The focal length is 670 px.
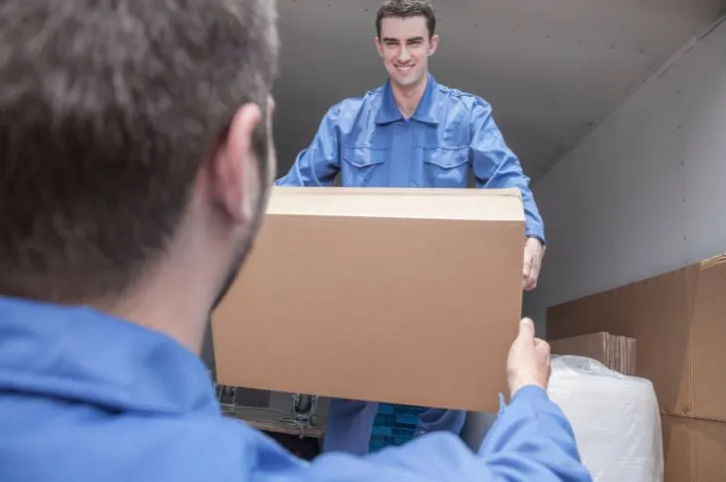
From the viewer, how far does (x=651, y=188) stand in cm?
200

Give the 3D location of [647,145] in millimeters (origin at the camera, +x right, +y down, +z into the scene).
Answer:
(868, -289, 2045)

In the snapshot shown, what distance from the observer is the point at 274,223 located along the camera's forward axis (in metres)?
0.92

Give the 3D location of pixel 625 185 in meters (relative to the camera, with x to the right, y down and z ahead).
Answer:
(0.86, -0.18, 2.20)

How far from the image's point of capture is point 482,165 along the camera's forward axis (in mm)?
1403

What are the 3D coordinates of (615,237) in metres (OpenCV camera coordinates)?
(0.85, -0.01, 2.25)

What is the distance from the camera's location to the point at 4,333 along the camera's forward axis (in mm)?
291

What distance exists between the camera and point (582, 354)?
1.82 metres

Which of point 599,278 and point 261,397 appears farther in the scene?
point 261,397

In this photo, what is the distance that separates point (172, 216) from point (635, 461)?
1.15 meters

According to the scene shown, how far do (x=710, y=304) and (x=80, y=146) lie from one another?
1434 millimetres

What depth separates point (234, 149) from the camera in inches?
13.2

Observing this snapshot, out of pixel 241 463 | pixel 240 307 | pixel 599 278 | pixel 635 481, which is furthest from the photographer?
pixel 599 278

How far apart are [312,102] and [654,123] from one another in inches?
45.0

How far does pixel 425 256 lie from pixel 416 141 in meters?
0.66

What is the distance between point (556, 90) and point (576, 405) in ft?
4.07

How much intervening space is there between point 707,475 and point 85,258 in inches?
56.4

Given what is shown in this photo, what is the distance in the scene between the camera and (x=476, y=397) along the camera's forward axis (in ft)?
3.15

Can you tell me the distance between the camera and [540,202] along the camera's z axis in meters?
3.10

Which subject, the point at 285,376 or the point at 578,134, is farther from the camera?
the point at 578,134

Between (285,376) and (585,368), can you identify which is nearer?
(285,376)

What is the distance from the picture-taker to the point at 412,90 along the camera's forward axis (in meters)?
1.53

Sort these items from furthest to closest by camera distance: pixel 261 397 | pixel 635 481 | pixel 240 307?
1. pixel 261 397
2. pixel 635 481
3. pixel 240 307
